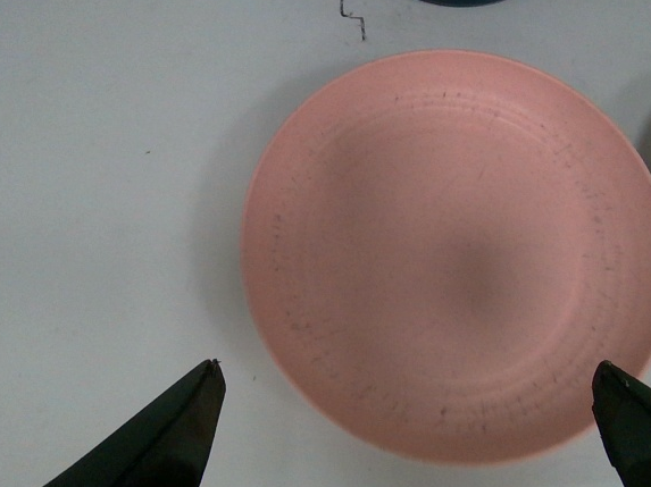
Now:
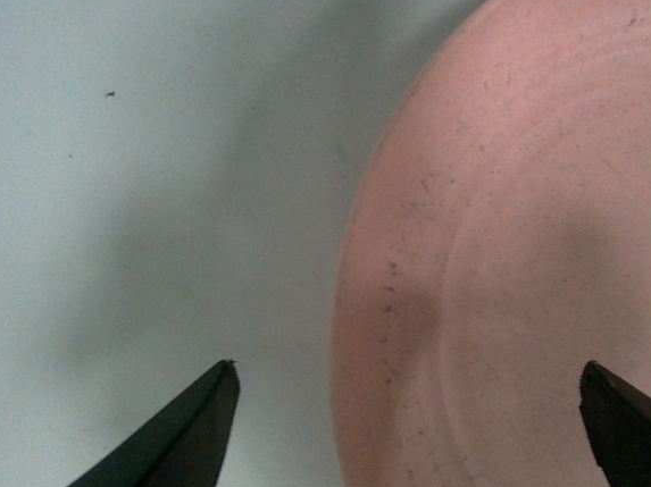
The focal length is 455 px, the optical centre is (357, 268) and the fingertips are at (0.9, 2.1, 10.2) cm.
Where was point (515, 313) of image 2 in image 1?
[344, 239]
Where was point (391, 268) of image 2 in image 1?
[277, 217]
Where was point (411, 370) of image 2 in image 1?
[289, 266]
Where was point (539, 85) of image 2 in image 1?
[351, 131]
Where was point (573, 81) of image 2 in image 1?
[370, 127]
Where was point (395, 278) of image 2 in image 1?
[280, 222]
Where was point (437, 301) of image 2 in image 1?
[304, 234]
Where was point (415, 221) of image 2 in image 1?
[290, 197]
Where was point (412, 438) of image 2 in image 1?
[290, 299]
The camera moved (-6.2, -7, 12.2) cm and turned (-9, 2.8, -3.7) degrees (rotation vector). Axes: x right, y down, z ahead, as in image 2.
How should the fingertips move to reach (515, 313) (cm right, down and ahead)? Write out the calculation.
Match in image 1: (344, 239)
Lens distortion: small
With the camera's turn undone = (344, 239) rotated by (9, -2.8, 3.7) degrees = (325, 164)
Disparity in x = 325 - 515 = -190 px
Pixels from centre = 325 - 357 = -32 px
Depth = (focal length * move right - pixels from centre * move ahead) / disparity = (455 * (-6.2) - (-32) * 12.2) / (-190) = (-2821 - (-390.4)) / (-190) = -2430.6 / (-190) = 12.8 cm
Right of the camera = (x - centre x) * depth / focal length = (515 - 357) * 12.8 / 455 = 4.4 cm
Down from the camera = (y - centre y) * depth / focal length = (313 - 268) * 12.8 / 455 = 1.3 cm
From the fingertips = (right, down, depth) - fingertips = (4.4, 1.3, 12.8) - (0.9, 2.1, 10.2) = (3.5, -0.8, 2.6) cm
Between the fingers? no
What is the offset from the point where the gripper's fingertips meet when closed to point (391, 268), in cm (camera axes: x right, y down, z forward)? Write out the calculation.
Match in image 1: (277, 217)
Lens distortion: small
With the camera's turn undone = (277, 217) rotated by (9, -2.8, 3.7) degrees = (257, 136)
Disparity in x = 257 - 391 = -134 px
Pixels from centre = 257 - 357 = -100 px
Depth = (focal length * move right - pixels from centre * move ahead) / disparity = (455 * (-6.2) - (-100) * 12.2) / (-134) = (-2821 - (-1220)) / (-134) = -1601 / (-134) = 11.9 cm
Right of the camera = (x - centre x) * depth / focal length = (391 - 357) * 11.9 / 455 = 0.9 cm
Down from the camera = (y - centre y) * depth / focal length = (268 - 268) * 11.9 / 455 = 0.0 cm
From the fingertips = (right, down, depth) - fingertips = (0.9, 0.0, 11.9) - (0.9, 2.1, 10.2) = (0.0, -2.1, 1.7) cm
Between the fingers? no
